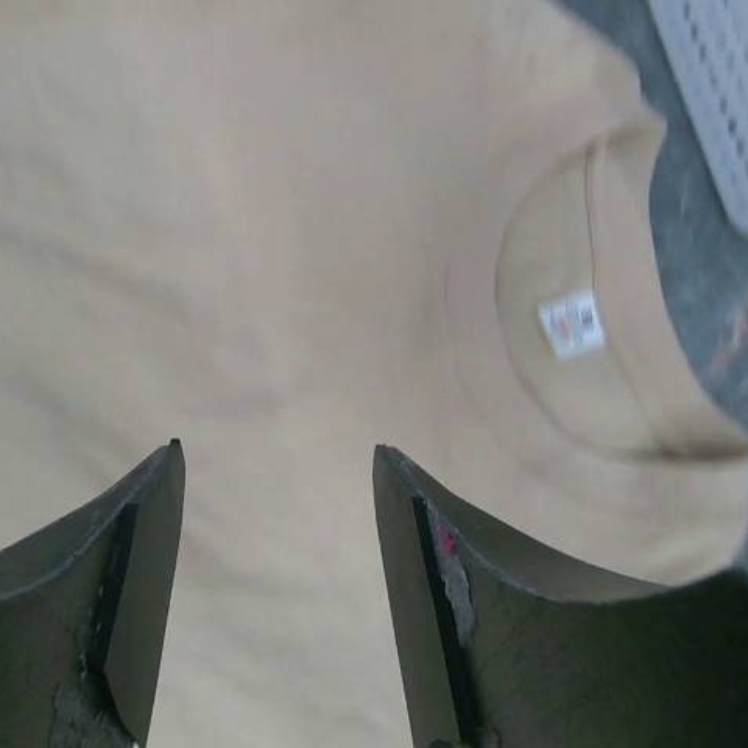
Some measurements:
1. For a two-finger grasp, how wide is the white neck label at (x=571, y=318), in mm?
Approx. 27 millimeters.
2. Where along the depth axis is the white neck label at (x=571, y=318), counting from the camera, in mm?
Approx. 283 millimeters.
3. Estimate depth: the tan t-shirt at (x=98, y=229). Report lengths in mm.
Approx. 272 millimeters.
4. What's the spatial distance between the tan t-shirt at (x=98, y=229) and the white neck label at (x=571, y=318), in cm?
Approx. 22.1 centimeters.
